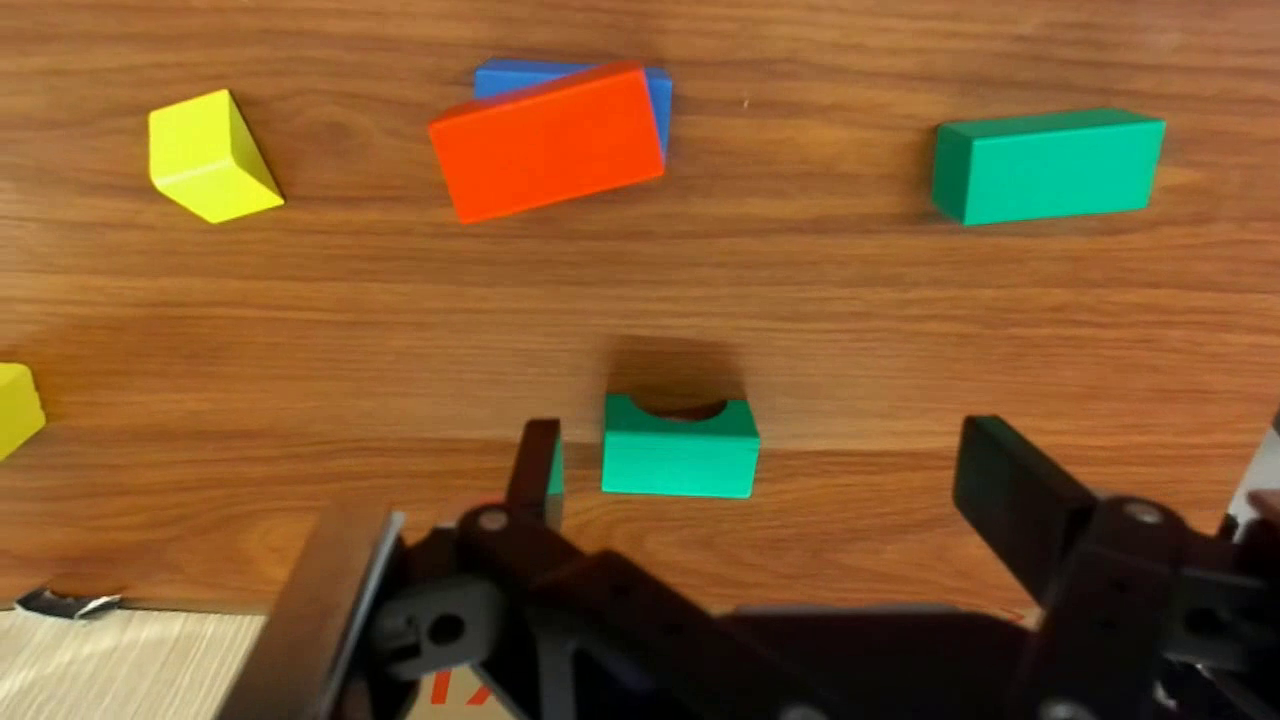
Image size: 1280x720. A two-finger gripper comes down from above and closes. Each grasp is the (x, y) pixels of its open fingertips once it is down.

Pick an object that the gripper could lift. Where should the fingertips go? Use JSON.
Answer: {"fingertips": [[1016, 230], [1036, 81]]}

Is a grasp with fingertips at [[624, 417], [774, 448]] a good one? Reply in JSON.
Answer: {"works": false, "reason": "finger_hits_object"}

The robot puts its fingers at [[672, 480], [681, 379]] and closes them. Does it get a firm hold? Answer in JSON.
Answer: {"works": true}

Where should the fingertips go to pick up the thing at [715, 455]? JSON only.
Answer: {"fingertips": [[590, 427], [762, 433]]}

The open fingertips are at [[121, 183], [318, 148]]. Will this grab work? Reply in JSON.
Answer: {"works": true}

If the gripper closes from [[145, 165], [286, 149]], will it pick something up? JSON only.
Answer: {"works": true}

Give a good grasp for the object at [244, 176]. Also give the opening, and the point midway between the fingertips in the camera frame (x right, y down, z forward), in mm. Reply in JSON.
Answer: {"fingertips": [[148, 179], [285, 139]], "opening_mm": 52, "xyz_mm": [-145, -69, 250]}

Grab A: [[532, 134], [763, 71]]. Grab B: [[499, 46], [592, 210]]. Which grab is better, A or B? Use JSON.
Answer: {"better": "B", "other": "finger_hits_object"}

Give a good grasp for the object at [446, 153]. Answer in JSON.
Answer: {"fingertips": [[530, 38], [580, 211]]}

